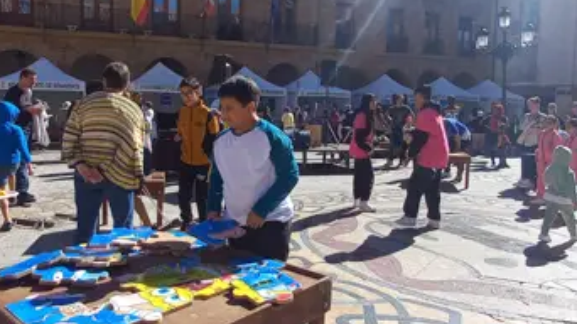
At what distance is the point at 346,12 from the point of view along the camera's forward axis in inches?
965

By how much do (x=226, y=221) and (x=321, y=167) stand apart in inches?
360

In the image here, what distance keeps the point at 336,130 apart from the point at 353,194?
9.64m

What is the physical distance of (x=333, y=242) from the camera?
18.9ft

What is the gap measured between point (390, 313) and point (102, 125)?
2481 millimetres

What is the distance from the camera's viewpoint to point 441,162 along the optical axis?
20.1ft

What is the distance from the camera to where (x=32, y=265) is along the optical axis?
7.66 feet

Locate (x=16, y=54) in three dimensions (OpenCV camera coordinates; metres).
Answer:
(-10.04, -3.97, 18.43)

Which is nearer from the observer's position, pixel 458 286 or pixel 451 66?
pixel 458 286

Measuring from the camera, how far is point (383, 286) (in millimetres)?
4420

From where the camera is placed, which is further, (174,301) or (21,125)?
(21,125)

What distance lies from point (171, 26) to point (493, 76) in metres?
17.8

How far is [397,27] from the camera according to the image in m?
25.8

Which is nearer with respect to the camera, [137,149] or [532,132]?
[137,149]

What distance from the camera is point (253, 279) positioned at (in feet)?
7.68

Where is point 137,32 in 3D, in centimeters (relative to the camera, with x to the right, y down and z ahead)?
(-588, -504, 1956)

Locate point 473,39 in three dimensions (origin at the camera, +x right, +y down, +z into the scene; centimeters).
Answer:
(1002, -671, 2794)

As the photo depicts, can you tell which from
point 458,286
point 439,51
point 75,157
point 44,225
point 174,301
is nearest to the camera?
point 174,301

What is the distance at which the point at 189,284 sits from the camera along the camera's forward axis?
225cm

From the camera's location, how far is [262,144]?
285cm

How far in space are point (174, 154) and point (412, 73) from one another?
2084 cm

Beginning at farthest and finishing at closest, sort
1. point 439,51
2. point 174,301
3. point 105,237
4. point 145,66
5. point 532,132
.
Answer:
point 439,51, point 145,66, point 532,132, point 105,237, point 174,301

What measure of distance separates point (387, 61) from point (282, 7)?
20.0 feet
